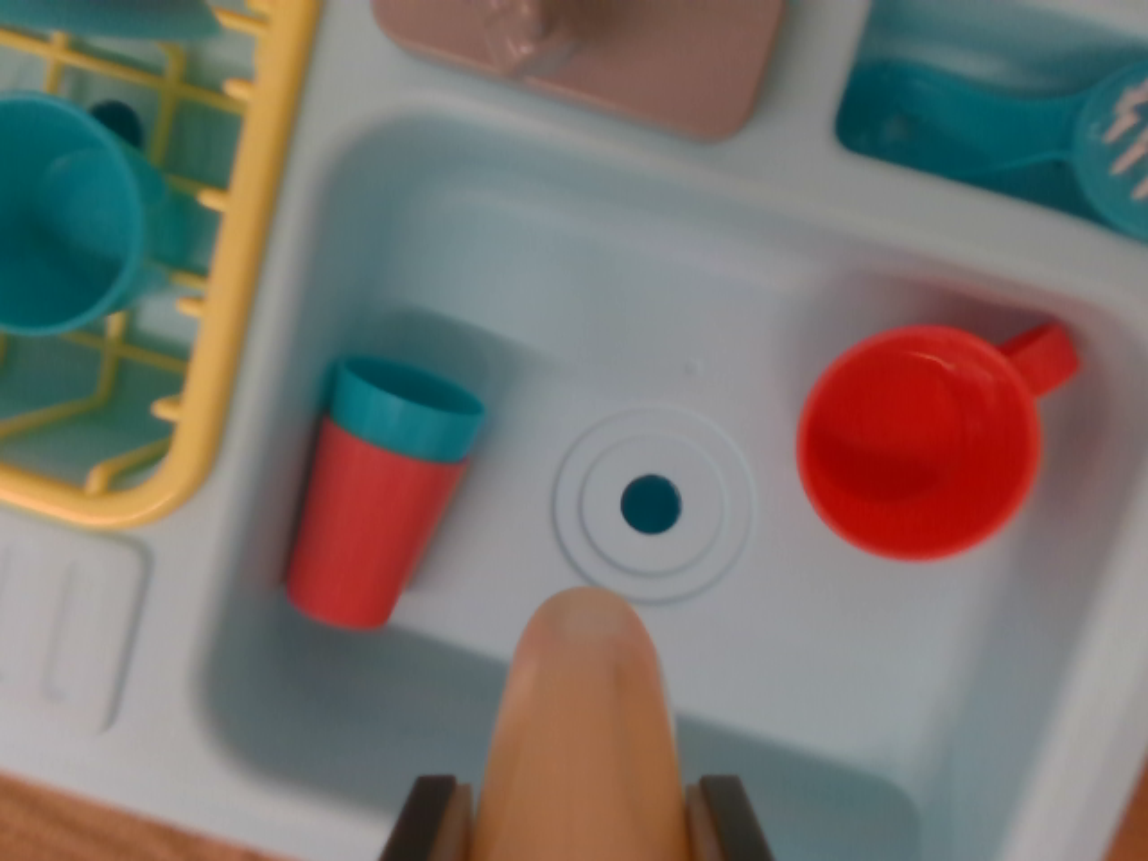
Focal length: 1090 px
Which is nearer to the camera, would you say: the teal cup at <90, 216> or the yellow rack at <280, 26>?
the yellow rack
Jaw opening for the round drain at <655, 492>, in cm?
5.8 cm
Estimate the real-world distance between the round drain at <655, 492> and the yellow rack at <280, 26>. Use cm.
16.0 cm
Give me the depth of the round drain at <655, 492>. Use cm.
32.3 cm
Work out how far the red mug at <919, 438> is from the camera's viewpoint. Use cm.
30.9 cm
